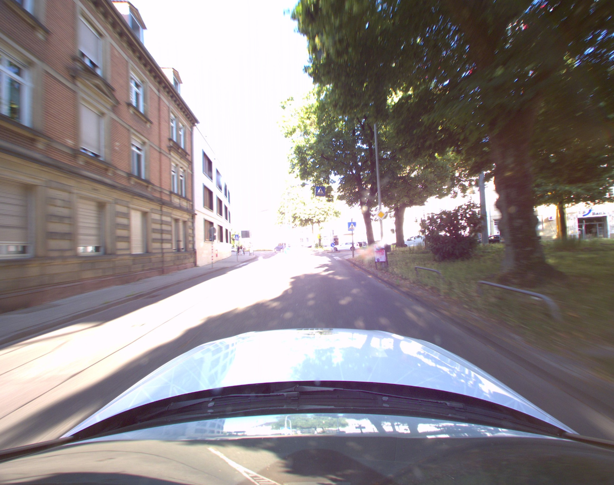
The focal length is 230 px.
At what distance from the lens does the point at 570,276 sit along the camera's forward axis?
5005mm

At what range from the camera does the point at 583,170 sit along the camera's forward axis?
7215mm

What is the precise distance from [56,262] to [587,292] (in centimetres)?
1340

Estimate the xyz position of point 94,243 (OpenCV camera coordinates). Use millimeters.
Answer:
(-8696, 89, 9235)

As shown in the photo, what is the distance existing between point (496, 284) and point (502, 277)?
1317 millimetres

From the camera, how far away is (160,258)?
13.2 metres

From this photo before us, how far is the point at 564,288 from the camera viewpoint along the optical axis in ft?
14.5

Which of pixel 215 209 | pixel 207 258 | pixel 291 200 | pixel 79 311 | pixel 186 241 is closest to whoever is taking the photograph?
pixel 79 311

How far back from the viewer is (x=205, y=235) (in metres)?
20.9

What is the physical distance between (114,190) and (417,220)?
14126 mm

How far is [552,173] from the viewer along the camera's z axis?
7381mm

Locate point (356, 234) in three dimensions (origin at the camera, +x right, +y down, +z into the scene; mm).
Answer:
(11765, -1603, 59244)

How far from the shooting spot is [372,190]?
16023 mm

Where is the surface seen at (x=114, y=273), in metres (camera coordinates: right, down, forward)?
(-8.34, 1.35, 9.71)

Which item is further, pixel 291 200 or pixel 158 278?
pixel 291 200

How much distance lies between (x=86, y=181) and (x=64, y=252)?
2.74 meters

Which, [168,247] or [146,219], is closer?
[146,219]

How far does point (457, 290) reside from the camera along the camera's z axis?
5554 millimetres

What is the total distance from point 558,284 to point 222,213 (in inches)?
1107

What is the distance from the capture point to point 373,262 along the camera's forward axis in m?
13.4

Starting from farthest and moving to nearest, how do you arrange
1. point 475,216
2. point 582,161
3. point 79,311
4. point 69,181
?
point 475,216, point 69,181, point 582,161, point 79,311

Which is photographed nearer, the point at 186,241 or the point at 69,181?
the point at 69,181

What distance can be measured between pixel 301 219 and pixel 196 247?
108 feet
